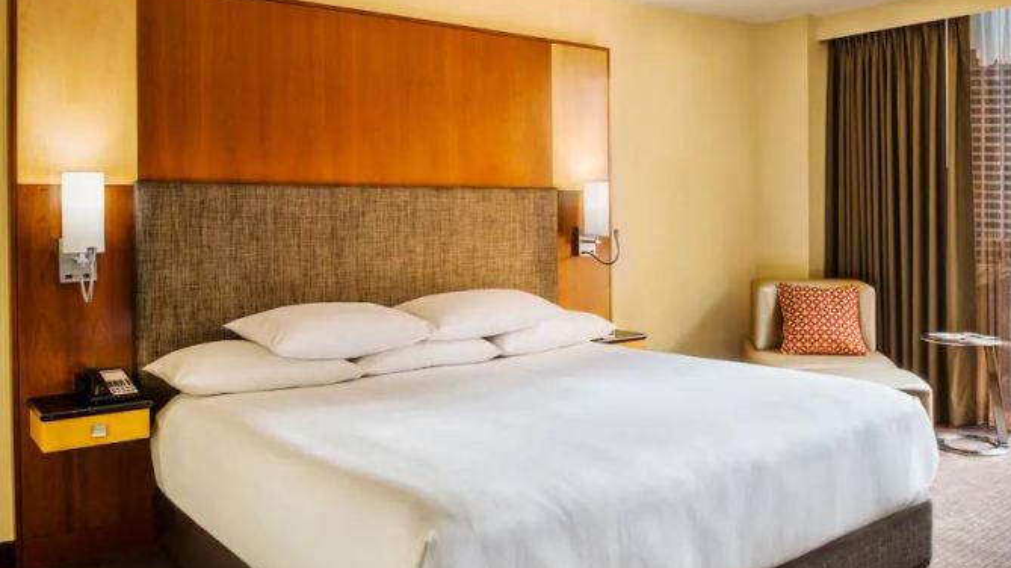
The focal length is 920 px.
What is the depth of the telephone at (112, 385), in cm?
293.8
